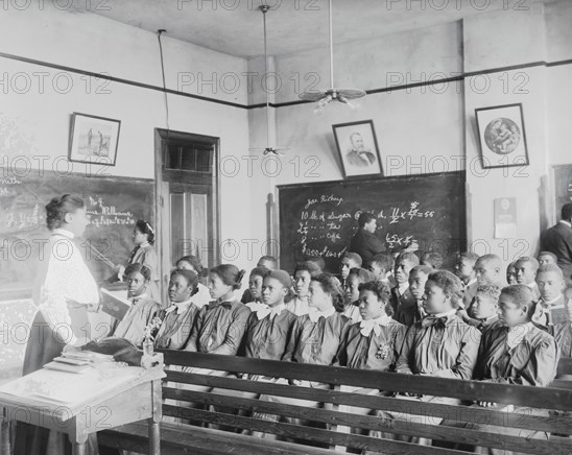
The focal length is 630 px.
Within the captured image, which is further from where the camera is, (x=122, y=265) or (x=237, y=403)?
(x=122, y=265)

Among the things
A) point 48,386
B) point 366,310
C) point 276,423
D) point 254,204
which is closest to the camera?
point 48,386

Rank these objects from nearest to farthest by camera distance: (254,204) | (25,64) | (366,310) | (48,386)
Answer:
(48,386) → (366,310) → (25,64) → (254,204)

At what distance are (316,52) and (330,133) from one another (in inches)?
38.4

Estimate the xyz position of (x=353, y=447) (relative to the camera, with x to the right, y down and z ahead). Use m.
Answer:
(0.29, 0.93, 2.65)

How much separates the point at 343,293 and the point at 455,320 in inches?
61.2

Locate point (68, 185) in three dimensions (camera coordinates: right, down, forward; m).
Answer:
(-1.95, -0.38, 5.60)

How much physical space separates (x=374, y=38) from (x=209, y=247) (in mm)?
2980

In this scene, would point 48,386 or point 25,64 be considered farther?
point 25,64

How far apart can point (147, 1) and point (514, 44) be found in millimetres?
3438

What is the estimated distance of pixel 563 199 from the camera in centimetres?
575

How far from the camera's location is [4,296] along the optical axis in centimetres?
508

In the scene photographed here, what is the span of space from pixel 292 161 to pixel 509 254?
2.75 meters

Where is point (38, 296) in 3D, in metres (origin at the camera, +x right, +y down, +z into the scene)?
(-1.19, 0.33, 3.00)

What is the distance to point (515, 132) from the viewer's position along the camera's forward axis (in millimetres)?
5940

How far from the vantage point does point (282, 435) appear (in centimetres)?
285

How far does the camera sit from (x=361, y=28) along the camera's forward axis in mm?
6589

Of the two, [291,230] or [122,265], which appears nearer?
[122,265]

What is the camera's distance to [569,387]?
271cm

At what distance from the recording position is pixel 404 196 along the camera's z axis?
21.9 ft

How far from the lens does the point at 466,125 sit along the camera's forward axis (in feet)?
20.6

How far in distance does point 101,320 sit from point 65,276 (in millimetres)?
2944

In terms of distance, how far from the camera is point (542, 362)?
9.21 feet
